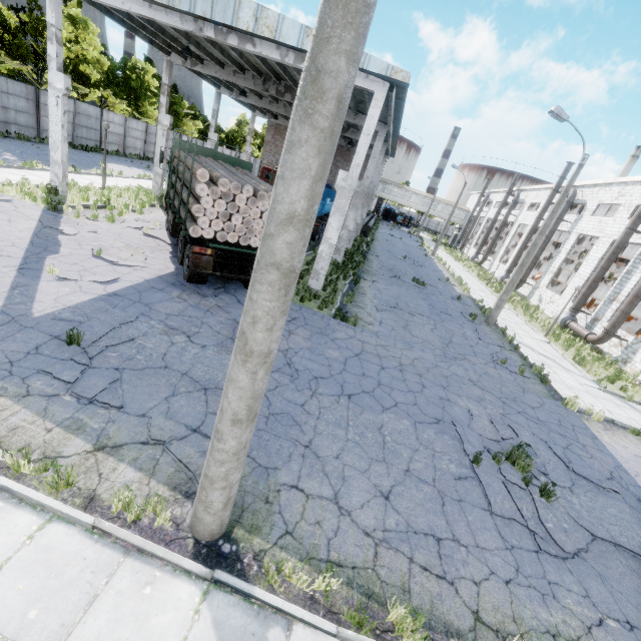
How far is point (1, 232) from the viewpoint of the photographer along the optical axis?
9688 millimetres

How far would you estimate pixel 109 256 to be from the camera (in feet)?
34.6

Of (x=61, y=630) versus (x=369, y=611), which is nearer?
(x=61, y=630)

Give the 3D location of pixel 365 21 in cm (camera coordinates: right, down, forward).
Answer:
(29, -192, 206)

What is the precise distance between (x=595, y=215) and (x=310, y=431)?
106 ft

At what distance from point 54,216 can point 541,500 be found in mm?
17452

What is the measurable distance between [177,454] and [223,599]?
2.04 m

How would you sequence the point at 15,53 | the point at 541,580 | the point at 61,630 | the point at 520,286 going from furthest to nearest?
the point at 520,286 → the point at 15,53 → the point at 541,580 → the point at 61,630

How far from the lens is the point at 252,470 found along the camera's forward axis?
16.8ft

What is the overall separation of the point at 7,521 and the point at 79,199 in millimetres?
15836

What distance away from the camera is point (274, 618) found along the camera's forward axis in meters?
3.54

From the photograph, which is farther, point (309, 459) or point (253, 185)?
point (253, 185)

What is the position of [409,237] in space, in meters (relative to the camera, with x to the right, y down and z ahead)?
(14.85, -13.84, 53.69)

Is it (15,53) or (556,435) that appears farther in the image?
(15,53)

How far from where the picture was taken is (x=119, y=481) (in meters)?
4.33

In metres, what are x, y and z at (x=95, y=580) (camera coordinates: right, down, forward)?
(-2.36, 2.73, 3.37)

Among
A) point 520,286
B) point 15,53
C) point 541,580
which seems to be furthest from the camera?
point 520,286

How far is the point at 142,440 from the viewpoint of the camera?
196 inches

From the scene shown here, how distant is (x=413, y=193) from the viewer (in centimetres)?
6512

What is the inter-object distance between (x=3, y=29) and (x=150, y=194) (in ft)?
58.5

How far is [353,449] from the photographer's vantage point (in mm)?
6211

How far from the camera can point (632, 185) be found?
23.5 metres

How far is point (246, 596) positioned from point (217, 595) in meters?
0.32
